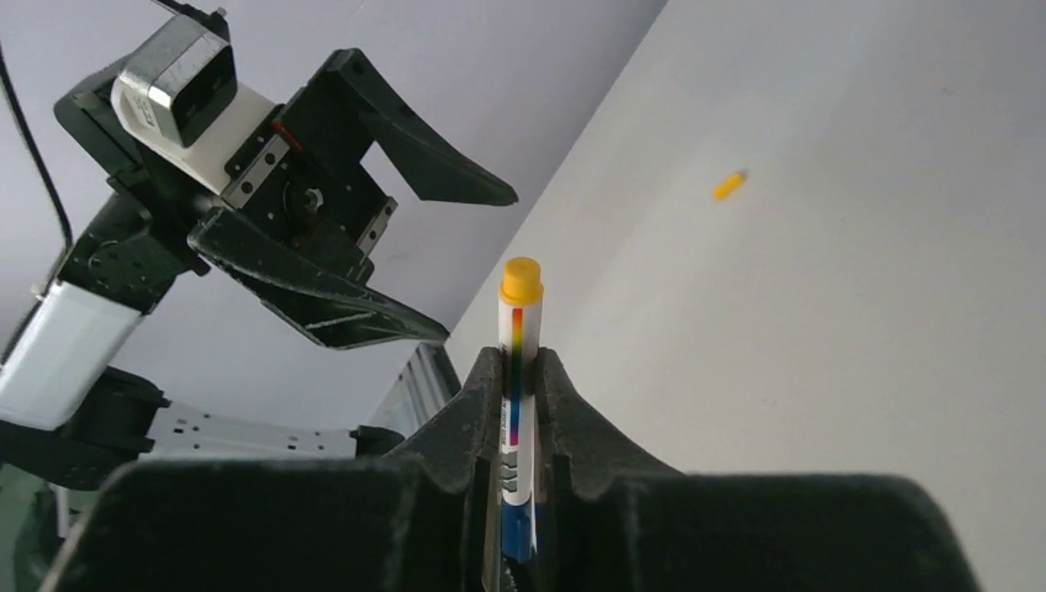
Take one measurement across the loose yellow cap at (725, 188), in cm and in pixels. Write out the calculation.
Real span ≈ 3.9 cm
Opposite edges: (714, 199), (745, 171)
Apparent span = √((745 - 714)² + (199 - 171)²) = 42 px
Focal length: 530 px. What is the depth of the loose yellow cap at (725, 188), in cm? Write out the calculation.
Distance = focal length · real span / apparent span = 530 · 3.9 / 42 = 49.2 cm
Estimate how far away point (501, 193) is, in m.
0.314
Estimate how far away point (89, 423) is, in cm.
46.1
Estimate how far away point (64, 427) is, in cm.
44.6
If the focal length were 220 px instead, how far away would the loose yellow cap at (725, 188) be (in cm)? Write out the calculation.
Distance = focal length · real span / apparent span = 220 · 3.9 / 42 = 20.4 cm
